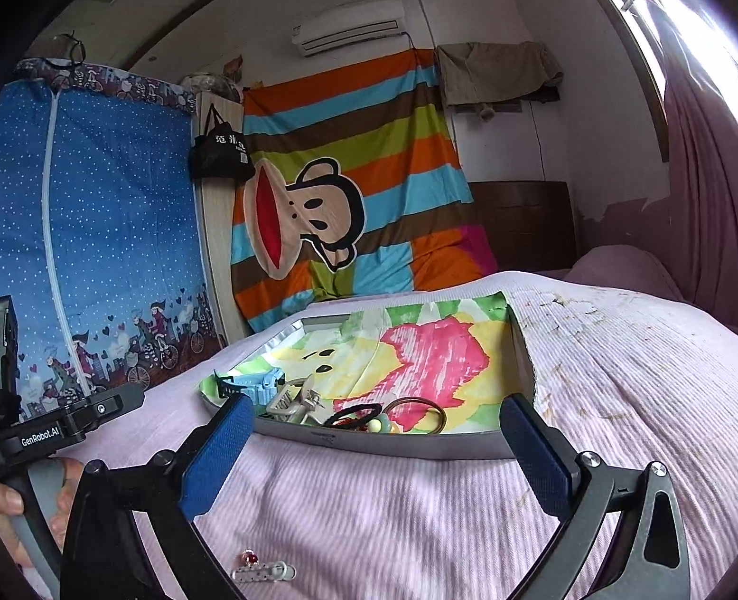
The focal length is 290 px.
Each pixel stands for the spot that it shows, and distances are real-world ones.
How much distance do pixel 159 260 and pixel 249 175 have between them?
2.352 ft

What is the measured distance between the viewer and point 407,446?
7.76 inches

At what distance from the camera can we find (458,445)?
182mm

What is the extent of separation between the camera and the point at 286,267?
1.367 m

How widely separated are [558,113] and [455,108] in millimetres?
678

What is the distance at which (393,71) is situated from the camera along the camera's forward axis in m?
1.424

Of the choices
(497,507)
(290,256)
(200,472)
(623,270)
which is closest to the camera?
(200,472)

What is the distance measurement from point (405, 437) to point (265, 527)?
131mm

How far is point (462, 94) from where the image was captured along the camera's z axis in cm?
132.3

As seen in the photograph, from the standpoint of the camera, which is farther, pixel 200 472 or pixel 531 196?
pixel 531 196

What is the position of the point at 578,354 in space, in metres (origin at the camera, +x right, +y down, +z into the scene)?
(0.234, 0.058, 0.260)

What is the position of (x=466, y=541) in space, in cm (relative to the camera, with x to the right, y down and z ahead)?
(5.7, 14.2, 12.1)

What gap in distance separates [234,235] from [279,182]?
15.16 inches

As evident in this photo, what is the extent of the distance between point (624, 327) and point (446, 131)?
1.580 metres

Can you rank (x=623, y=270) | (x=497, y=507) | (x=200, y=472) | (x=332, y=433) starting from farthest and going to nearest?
(x=623, y=270) → (x=332, y=433) → (x=497, y=507) → (x=200, y=472)

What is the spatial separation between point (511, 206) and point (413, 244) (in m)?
0.650

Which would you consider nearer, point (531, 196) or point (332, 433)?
point (332, 433)

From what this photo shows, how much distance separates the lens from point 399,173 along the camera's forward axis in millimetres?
1473

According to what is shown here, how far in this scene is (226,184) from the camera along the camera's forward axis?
1369 mm

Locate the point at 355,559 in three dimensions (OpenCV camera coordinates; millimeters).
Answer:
(-9, 159, 126)

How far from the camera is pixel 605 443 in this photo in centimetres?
14.3

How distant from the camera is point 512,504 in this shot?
133mm
